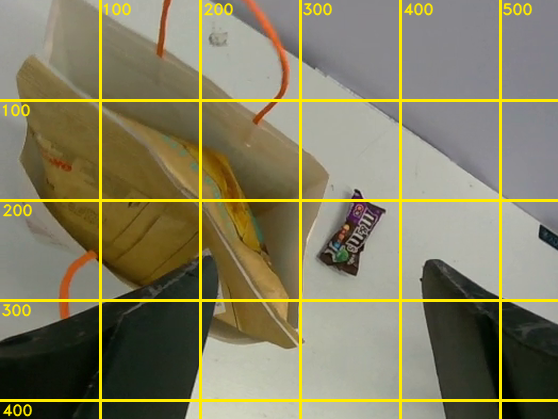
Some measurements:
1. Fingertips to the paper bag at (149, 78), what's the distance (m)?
0.231 m.
